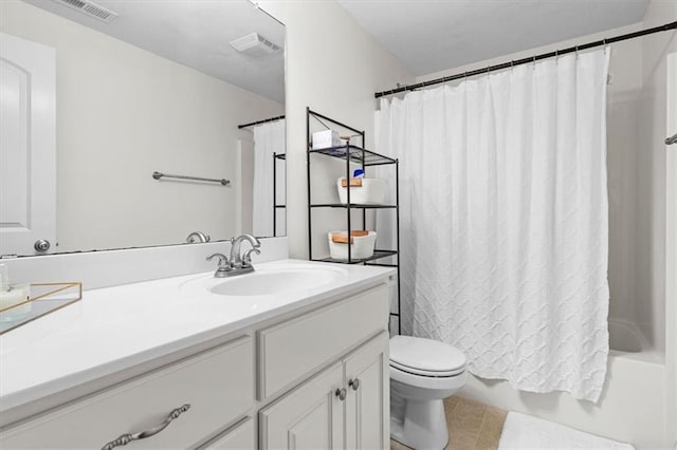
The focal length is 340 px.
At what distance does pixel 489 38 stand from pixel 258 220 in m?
2.02

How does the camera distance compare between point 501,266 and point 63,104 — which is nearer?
point 63,104

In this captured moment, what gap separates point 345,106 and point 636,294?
230 centimetres

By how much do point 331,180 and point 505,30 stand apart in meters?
1.52

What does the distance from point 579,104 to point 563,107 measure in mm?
67

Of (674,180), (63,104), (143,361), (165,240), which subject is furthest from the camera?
(674,180)

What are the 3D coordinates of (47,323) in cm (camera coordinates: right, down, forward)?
(-54, 18, 64)

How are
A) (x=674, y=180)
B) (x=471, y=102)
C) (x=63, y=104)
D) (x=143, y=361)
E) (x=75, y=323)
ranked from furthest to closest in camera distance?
(x=471, y=102) > (x=674, y=180) > (x=63, y=104) > (x=75, y=323) > (x=143, y=361)

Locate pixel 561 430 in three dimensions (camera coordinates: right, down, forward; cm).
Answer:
(113, 104, 175)

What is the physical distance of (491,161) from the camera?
193 centimetres

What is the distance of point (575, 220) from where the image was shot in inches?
67.5

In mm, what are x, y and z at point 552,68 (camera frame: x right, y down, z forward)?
(1109, -813, 1785)

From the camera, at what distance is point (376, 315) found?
1.22m

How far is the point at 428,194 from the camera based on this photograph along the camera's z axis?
210 cm

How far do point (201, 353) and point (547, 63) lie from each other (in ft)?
6.80

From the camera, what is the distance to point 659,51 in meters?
1.84

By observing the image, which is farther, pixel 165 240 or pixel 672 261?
pixel 672 261

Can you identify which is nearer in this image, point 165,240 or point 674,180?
point 165,240

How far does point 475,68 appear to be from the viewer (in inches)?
108

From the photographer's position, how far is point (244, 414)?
731 mm

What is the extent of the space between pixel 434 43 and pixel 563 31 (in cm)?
82

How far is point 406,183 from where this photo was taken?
2.19 metres

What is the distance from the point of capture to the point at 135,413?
55cm
